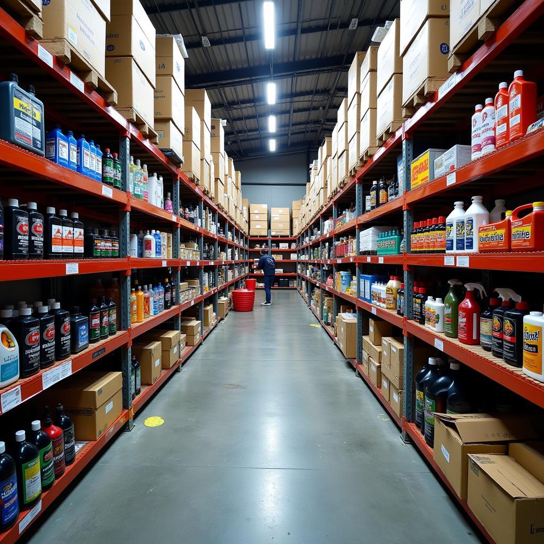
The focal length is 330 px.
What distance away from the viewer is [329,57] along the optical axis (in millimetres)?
8867

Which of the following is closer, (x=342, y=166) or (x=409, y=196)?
(x=409, y=196)

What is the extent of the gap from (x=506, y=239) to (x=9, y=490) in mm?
2348

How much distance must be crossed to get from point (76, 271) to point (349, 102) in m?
3.63

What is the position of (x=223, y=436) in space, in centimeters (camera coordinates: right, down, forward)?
(-36, 124, 251)

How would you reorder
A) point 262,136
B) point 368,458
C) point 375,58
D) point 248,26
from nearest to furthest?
point 368,458 → point 375,58 → point 248,26 → point 262,136

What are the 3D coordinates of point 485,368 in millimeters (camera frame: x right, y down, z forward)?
(978, 444, 1527)

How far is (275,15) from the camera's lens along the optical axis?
22.3 feet

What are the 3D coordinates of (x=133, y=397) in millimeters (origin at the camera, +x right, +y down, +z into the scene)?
(-1150, 1040, 2770)

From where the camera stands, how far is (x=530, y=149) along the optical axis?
1249 mm

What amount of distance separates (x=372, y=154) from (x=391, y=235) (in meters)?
0.83

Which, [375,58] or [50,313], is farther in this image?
[375,58]

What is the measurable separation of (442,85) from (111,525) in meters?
2.95

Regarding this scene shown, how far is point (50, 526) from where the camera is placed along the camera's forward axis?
1639mm

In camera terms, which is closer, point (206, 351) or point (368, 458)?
point (368, 458)

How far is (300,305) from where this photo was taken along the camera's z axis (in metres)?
10.2

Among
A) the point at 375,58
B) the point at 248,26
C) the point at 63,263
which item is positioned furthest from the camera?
the point at 248,26

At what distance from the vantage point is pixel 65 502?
1805mm

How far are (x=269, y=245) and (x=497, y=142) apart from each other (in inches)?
498

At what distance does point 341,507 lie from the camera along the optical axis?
1762mm

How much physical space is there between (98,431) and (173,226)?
8.37 ft

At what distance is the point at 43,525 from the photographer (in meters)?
1.64

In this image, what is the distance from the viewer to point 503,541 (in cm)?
128
